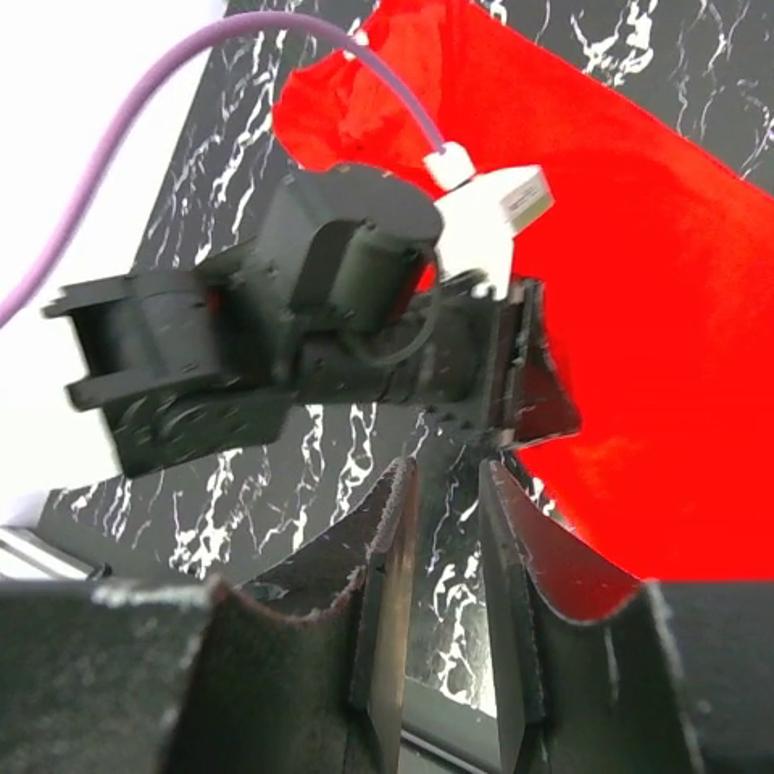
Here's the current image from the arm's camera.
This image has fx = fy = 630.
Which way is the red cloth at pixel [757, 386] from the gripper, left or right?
right
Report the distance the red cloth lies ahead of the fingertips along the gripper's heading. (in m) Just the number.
0.176
